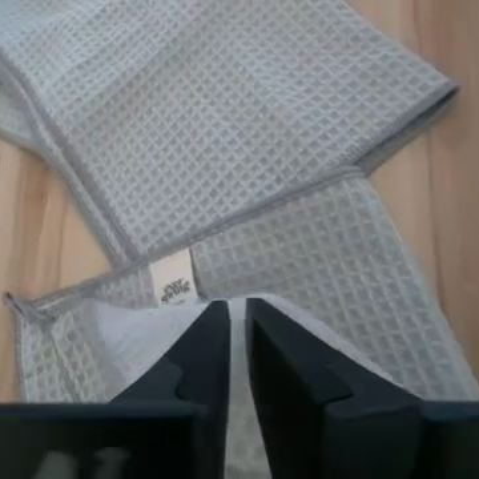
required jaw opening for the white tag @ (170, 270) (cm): 2.2
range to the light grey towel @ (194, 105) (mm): 265
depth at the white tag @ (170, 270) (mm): 241
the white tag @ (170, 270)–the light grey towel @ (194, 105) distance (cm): 10.4
